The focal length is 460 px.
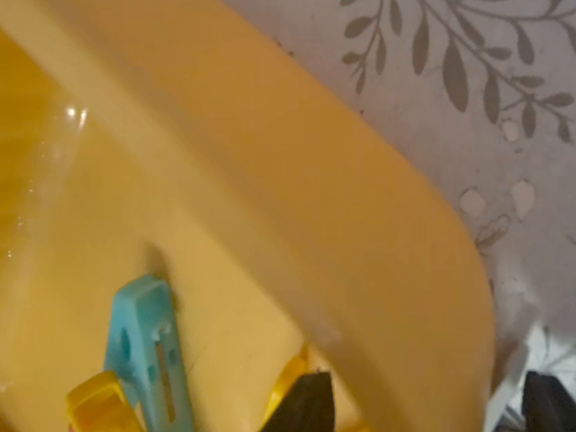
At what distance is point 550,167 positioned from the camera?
9.0cm

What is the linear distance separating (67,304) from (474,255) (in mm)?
151

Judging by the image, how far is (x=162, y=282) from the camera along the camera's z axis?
0.535 ft

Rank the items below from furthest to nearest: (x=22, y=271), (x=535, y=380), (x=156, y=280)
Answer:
(x=22, y=271) > (x=156, y=280) > (x=535, y=380)

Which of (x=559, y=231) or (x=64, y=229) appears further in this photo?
(x=64, y=229)

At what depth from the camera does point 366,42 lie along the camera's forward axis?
107 millimetres

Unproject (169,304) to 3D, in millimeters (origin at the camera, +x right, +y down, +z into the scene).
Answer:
(-33, 24, 165)

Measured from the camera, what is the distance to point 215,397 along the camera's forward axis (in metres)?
0.17

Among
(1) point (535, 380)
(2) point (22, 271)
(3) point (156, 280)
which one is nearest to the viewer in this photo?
(1) point (535, 380)

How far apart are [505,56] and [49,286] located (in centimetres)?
17.6

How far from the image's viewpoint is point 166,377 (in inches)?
6.57

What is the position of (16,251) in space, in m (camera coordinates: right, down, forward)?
(-0.090, 0.009, 0.202)

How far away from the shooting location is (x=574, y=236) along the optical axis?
0.09 meters

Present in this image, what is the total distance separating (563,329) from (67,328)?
0.564ft

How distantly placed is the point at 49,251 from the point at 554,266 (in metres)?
0.17

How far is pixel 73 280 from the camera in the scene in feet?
0.63

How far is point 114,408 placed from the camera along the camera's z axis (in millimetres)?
164

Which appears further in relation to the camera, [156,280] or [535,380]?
[156,280]

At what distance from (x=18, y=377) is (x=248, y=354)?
118 mm

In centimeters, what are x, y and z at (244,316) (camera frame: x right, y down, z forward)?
(-1.0, 2.6, 15.1)

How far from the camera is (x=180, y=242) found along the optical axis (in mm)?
157

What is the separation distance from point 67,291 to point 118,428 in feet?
0.18

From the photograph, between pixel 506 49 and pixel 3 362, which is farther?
pixel 3 362
